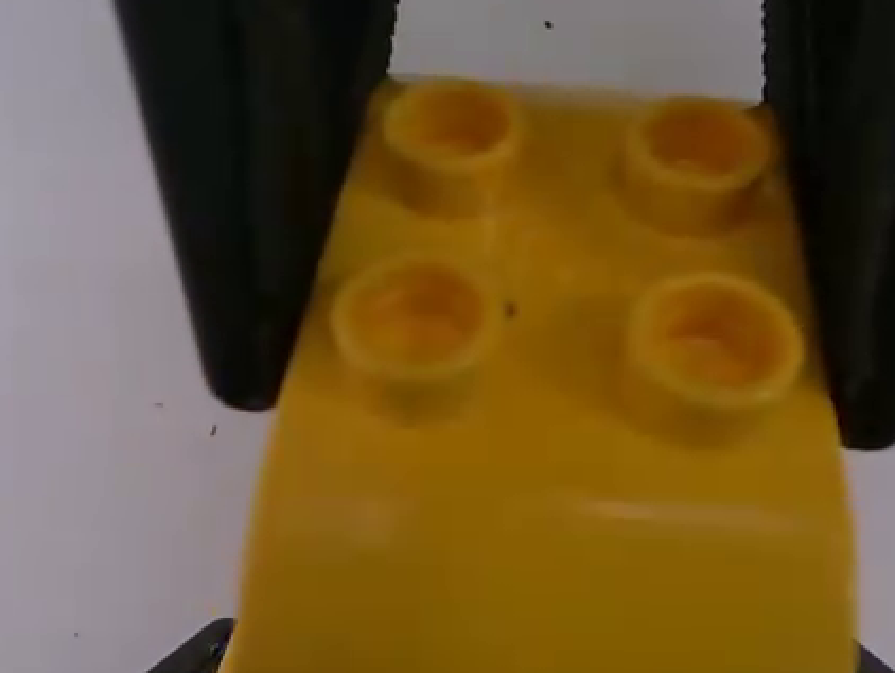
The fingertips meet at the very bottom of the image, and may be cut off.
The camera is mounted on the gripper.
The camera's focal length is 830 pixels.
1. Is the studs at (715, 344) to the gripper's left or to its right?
right
